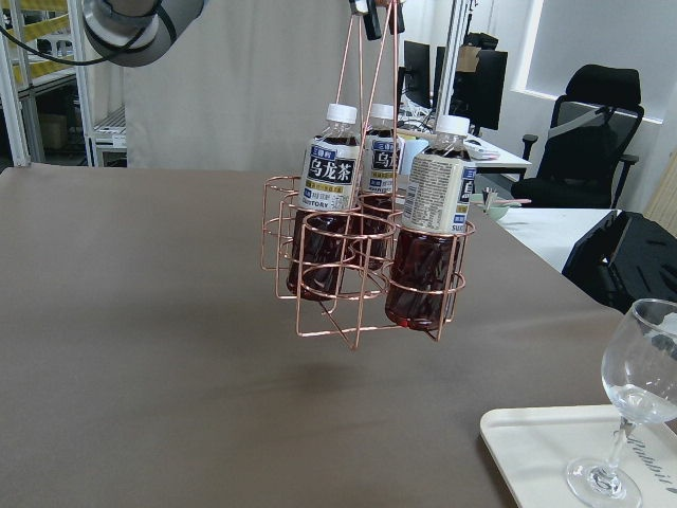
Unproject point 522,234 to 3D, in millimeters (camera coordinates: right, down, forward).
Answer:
(521, -52, 1400)

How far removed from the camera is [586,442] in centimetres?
53.6

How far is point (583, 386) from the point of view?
0.626m

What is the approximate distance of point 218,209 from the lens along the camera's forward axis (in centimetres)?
112.4

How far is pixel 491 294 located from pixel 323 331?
0.332 meters

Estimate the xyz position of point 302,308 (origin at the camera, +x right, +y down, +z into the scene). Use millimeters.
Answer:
(-58, 86, 750)

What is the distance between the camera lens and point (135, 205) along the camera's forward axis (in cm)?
110.7

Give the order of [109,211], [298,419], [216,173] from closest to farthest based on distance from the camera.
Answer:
[298,419]
[109,211]
[216,173]

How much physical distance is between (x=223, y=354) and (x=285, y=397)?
0.380 ft

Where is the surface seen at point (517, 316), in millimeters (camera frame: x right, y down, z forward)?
(281, 102, 774)

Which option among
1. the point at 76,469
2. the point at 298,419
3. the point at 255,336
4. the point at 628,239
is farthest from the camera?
the point at 628,239

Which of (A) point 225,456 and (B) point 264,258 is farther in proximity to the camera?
(B) point 264,258

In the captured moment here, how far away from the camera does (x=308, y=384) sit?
593mm

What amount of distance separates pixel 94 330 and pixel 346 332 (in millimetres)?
343

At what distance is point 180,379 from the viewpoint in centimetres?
58.4

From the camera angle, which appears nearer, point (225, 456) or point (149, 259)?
point (225, 456)

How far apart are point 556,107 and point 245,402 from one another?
325.1 cm

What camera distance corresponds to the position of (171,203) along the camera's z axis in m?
1.139

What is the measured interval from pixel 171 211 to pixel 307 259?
695 millimetres

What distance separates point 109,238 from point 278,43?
3.937 ft

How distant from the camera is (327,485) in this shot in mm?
463

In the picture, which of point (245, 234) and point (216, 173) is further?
point (216, 173)

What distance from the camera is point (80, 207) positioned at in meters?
1.068
